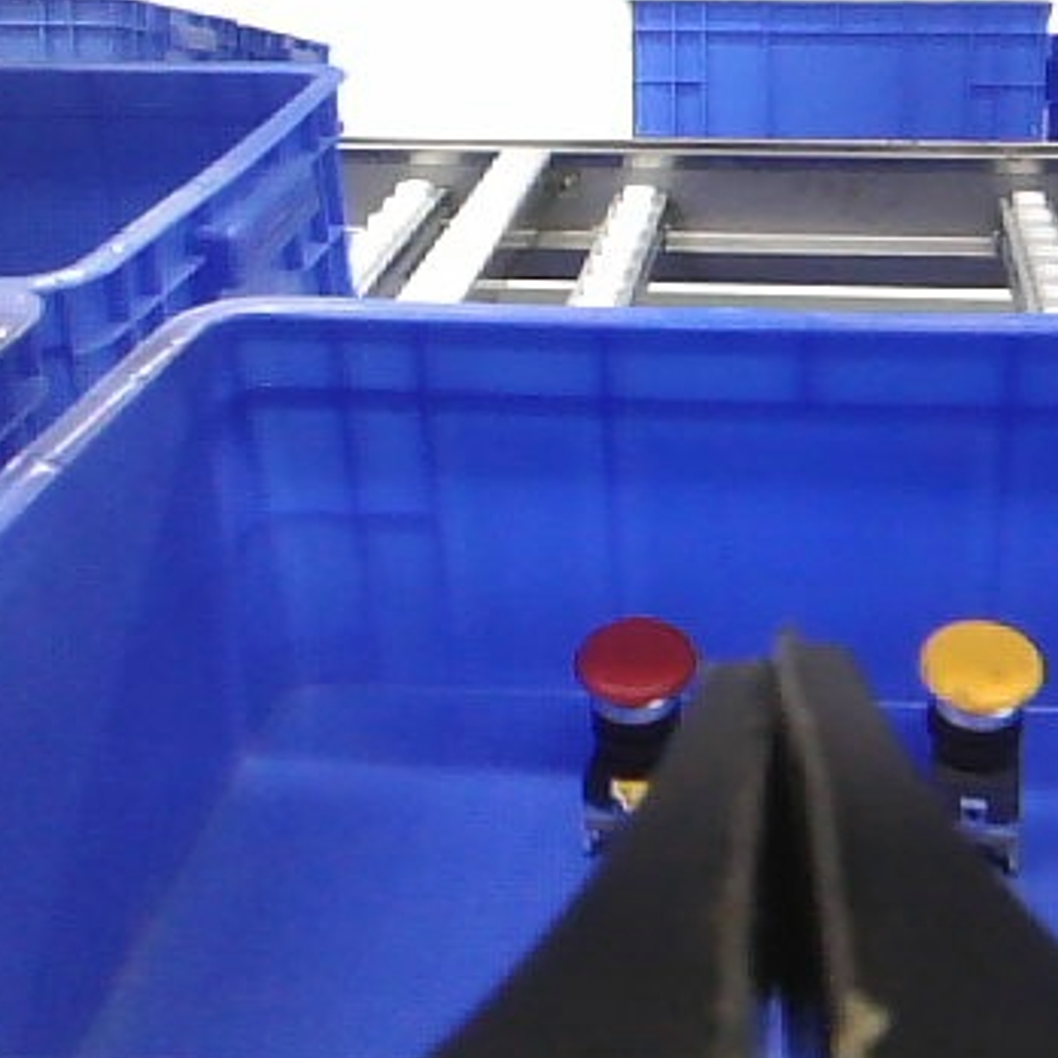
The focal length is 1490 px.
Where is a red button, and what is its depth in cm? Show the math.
Location: (639, 664)
Opposite edges: (576, 662), (697, 662)
Size in the image = 697 - 576 = 121 px
True size ≈ 3.9 cm
Depth = focal length * true size / size in the image = 1490 * 3.9 / 121 = 48.0 cm
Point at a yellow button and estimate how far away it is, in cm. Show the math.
Location: (983, 667)
Opposite edges: (919, 667), (1044, 667)
Size in the image = 1044 - 919 = 125 px
True size ≈ 3.9 cm
Depth = focal length * true size / size in the image = 1490 * 3.9 / 125 = 46.5 cm
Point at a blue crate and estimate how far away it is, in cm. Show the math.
Location: (728, 71)
Opposite edges: (636, 69), (1044, 69)
Size in the image = 1044 - 636 = 408 px
True size ≈ 41.5 cm
Depth = focal length * true size / size in the image = 1490 * 41.5 / 408 = 151.6 cm
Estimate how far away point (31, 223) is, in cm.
86.3
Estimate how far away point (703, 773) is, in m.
0.093
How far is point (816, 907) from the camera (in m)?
0.082
